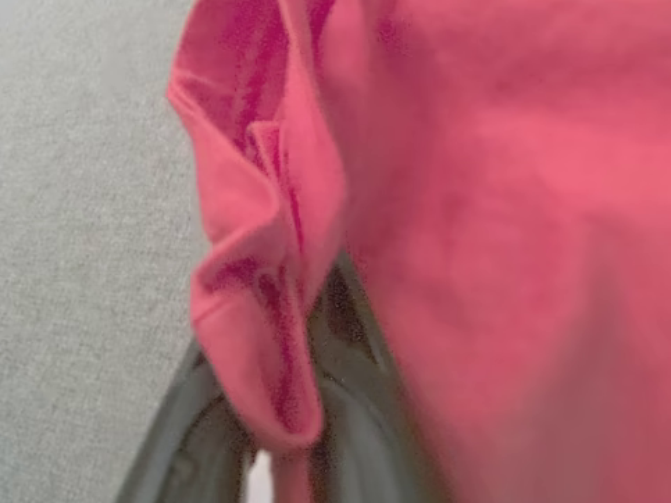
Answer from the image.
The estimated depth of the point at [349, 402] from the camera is seven centimetres.
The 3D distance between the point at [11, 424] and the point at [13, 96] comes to eighteen centimetres.
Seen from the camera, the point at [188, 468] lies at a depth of seven centimetres.
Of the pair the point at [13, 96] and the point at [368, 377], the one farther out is the point at [13, 96].
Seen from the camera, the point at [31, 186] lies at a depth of twenty-seven centimetres.
